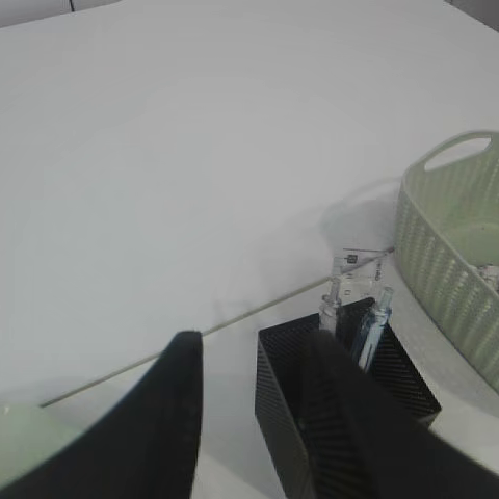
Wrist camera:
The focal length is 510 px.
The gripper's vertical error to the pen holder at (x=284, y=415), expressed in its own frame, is four inches down.
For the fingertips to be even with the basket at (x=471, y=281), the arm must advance eight inches.
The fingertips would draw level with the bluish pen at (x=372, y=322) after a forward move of five inches.
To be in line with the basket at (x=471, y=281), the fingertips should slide six inches right.
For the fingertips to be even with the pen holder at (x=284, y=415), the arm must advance four inches.
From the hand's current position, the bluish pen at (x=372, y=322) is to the right.
